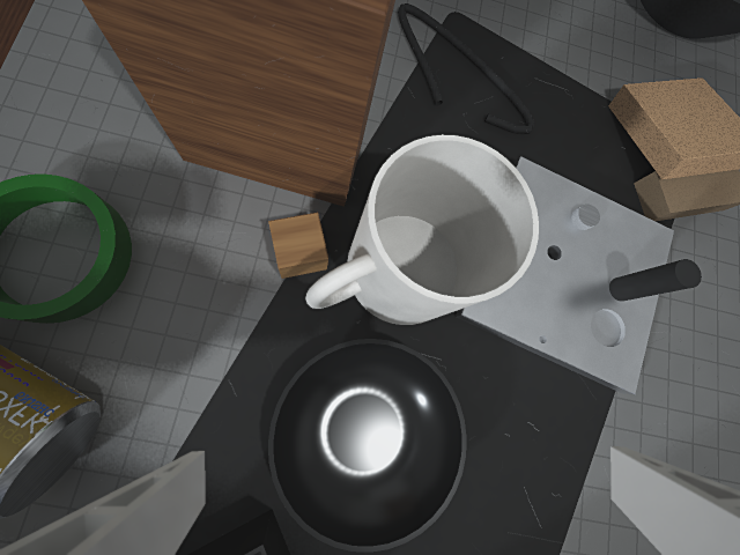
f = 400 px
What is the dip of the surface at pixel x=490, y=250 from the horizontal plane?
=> roughly 90 degrees
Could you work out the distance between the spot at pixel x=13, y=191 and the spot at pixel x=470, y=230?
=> roughly 11.6 inches
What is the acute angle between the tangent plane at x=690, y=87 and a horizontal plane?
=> roughly 17 degrees
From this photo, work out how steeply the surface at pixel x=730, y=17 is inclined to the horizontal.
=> roughly 60 degrees
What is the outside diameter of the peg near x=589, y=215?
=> roughly 0.7 inches
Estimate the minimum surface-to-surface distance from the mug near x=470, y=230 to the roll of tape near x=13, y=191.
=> roughly 5.1 inches
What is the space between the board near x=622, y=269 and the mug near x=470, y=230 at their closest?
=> roughly 0.3 inches
